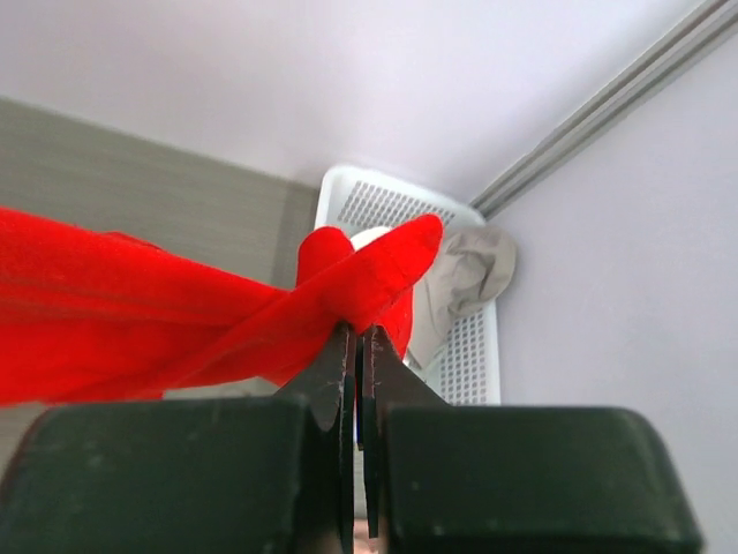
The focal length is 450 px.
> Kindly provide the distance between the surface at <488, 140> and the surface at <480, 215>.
Roughly 0.128 metres.
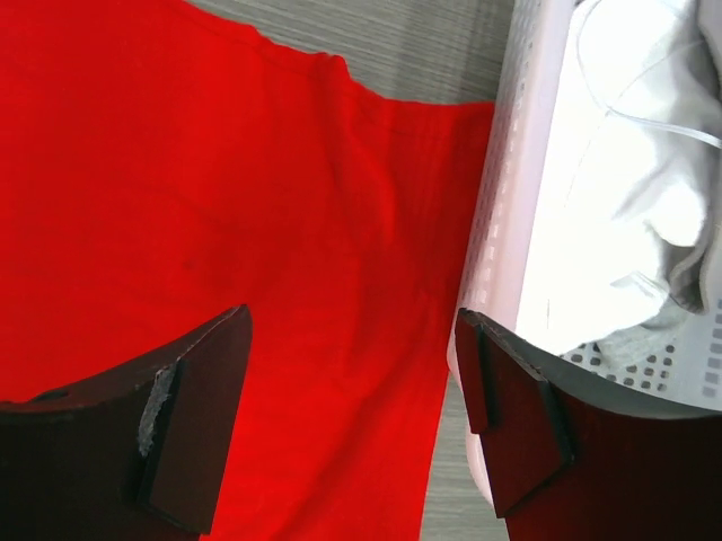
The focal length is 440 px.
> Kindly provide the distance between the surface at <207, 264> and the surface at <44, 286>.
Roughly 0.077 metres.
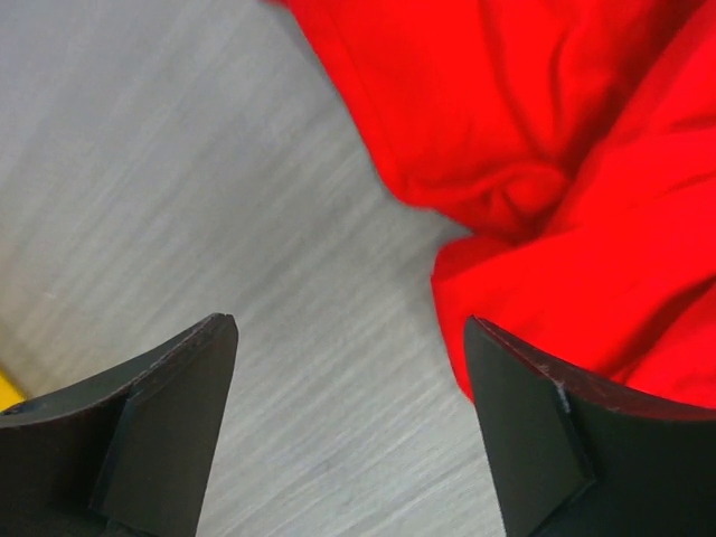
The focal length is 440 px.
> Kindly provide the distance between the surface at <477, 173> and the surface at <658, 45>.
Roughly 0.085 metres.
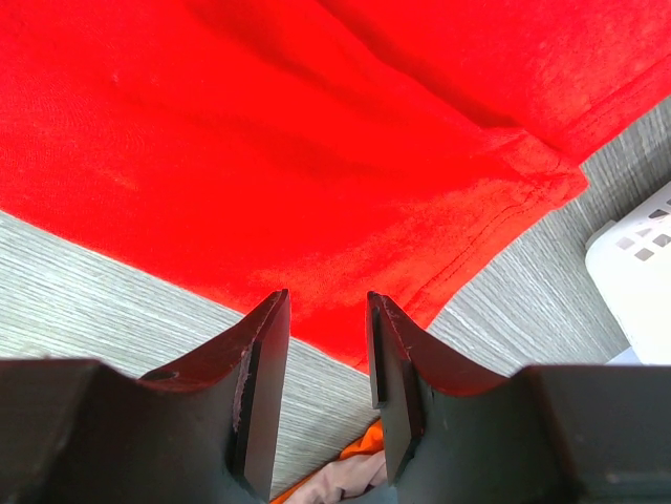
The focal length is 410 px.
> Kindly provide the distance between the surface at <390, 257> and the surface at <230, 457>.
Roughly 0.141 metres.
